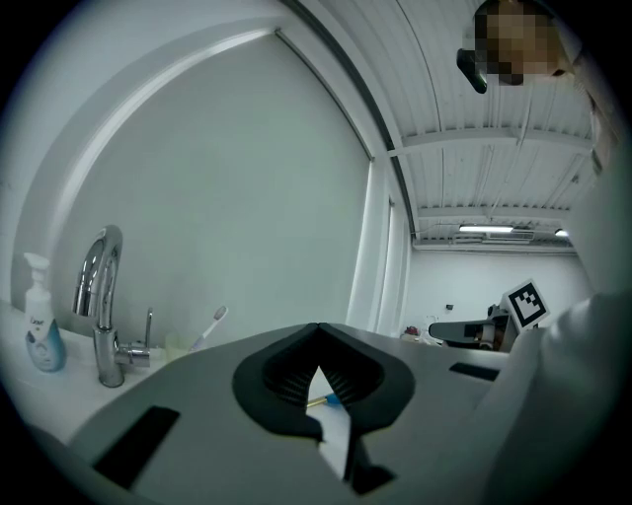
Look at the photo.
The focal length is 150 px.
Say the depth of the point at column 387, row 283. -> Its depth is about 1.93 m.
Checking: how far is the point at column 361, row 238 from my camera right now? -> Around 1.28 m.
The point at column 417, row 213 — depth? -> 2.41 m.
